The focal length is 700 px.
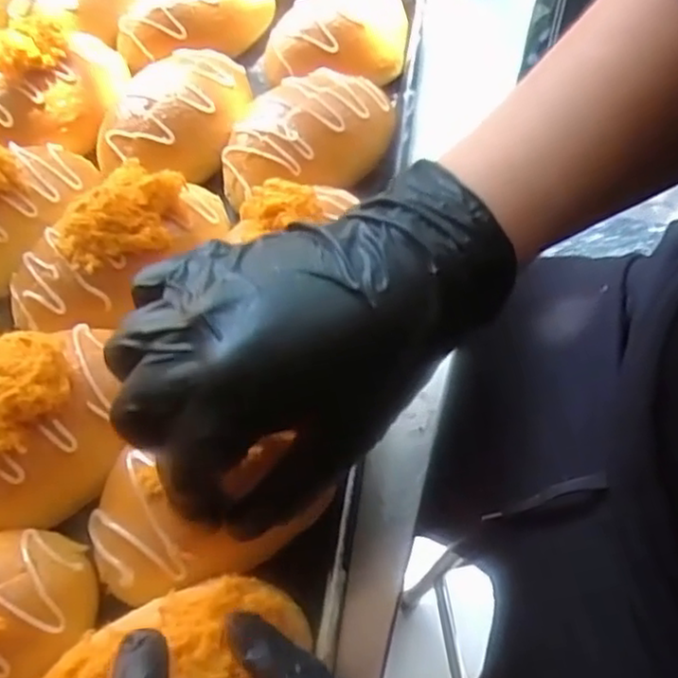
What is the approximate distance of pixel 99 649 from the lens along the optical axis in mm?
262

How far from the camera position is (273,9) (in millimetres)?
548

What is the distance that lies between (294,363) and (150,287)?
0.067 metres

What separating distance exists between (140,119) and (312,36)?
13.8cm

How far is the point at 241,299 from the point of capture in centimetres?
22.3

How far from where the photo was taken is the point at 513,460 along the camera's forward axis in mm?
392

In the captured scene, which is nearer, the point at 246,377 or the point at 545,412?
the point at 246,377

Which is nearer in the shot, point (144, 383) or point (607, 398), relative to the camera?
point (144, 383)

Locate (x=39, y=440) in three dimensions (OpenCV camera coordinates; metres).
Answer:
(-0.129, 0.044, 0.309)

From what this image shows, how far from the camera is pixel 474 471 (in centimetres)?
41.9

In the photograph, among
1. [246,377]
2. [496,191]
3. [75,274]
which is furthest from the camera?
[75,274]

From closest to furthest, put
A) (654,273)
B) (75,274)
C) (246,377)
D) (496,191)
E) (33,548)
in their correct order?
1. (246,377)
2. (496,191)
3. (33,548)
4. (75,274)
5. (654,273)

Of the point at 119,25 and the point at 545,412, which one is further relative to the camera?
the point at 119,25

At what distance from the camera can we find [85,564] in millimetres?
306

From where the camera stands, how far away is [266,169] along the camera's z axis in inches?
16.27

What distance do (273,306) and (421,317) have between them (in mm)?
49

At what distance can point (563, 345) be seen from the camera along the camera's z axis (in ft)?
1.351

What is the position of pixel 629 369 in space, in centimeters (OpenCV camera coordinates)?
(15.4, 1.6, 36.4)

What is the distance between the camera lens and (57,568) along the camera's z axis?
29.7cm

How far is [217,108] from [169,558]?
0.280 meters

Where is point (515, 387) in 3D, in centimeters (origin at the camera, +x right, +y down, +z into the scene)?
(10.5, 2.9, 41.0)

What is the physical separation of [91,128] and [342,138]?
167 mm

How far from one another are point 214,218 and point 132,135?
84 millimetres
